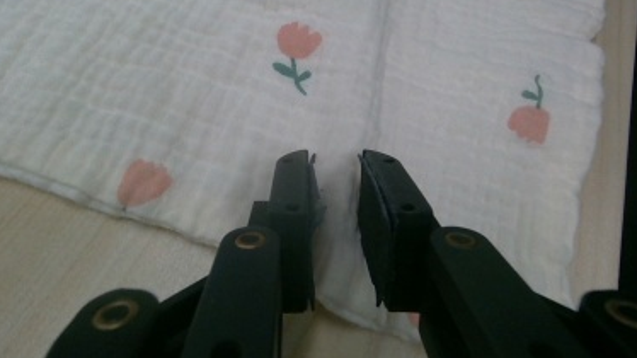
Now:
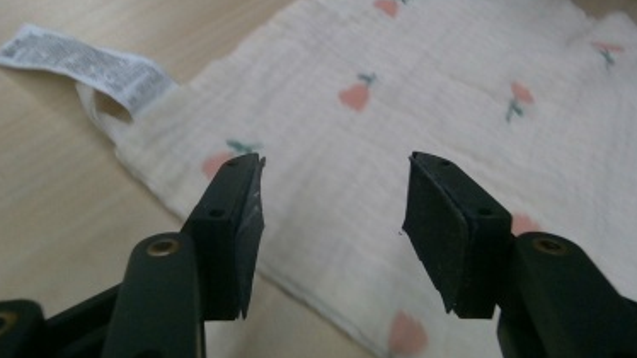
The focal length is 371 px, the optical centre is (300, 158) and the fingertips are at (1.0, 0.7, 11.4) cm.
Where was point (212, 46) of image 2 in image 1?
out of view
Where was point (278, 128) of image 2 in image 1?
out of view
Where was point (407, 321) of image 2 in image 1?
[145, 166]
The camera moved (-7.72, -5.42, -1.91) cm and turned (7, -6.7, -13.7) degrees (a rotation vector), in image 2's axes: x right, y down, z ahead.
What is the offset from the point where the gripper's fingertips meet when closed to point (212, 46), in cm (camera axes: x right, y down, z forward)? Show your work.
Match in image 1: out of view, so can't triangulate
Depth ≈ 19.9 cm
Right of the camera = (x − centre x) × depth ÷ focal length = (212 − 300) × 19.9 ÷ 371 = -4.7 cm
Down from the camera = (y − centre y) × depth ÷ focal length = (46 − 158) × 19.9 ÷ 371 = -6.0 cm
Offset = (right, down, depth) − fingertips = (-4.7, -6.0, 19.9) − (1.0, 0.7, 11.4) = (-5.7, -6.7, 8.5) cm
Would the fingertips close on that exact spot? no
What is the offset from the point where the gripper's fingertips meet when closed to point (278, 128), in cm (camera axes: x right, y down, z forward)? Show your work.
Match in image 1: out of view, so can't triangulate
Depth ≈ 17.7 cm
Right of the camera = (x − centre x) × depth ÷ focal length = (278 − 300) × 17.7 ÷ 371 = -1.0 cm
Down from the camera = (y − centre y) × depth ÷ focal length = (128 − 158) × 17.7 ÷ 371 = -1.4 cm
Offset = (right, down, depth) − fingertips = (-1.0, -1.4, 17.7) − (1.0, 0.7, 11.4) = (-2.0, -2.1, 6.3) cm
Would the fingertips close on that exact spot? no
